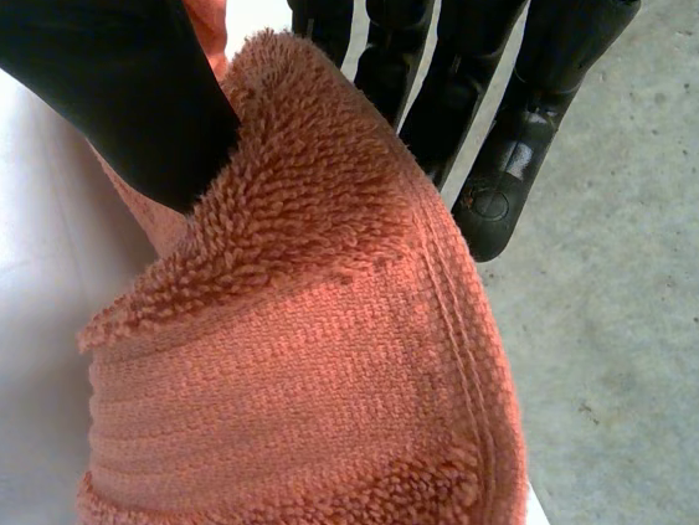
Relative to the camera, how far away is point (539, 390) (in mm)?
657

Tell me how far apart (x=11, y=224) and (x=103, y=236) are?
0.05 metres

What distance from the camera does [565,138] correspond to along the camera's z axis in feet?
2.11

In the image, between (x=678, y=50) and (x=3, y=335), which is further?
(x=678, y=50)

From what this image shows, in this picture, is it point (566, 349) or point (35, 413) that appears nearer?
point (35, 413)

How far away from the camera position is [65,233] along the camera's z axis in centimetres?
24.5

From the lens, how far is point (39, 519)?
183 millimetres

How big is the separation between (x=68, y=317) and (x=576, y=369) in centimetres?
59.8

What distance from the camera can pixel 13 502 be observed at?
0.583 ft

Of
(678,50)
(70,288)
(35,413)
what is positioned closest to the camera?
(35,413)

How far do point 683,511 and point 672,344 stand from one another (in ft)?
0.63

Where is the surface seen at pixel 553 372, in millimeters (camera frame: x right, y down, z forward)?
(264, 143, 648)

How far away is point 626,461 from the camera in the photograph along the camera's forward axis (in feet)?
2.00

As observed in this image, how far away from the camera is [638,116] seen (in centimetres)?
60.3

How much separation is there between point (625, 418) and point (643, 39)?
0.46 meters

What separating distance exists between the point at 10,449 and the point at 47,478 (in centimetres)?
1.9

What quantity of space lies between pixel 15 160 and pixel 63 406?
0.13 meters

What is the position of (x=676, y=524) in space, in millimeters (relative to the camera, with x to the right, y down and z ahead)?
(376, 302, 587)

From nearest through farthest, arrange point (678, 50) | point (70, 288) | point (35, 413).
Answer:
point (35, 413) < point (70, 288) < point (678, 50)

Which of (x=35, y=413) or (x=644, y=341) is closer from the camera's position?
(x=35, y=413)

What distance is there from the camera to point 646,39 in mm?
599

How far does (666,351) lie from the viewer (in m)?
0.59

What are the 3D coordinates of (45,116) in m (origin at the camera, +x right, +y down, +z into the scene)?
(-0.171, -0.082, 0.263)
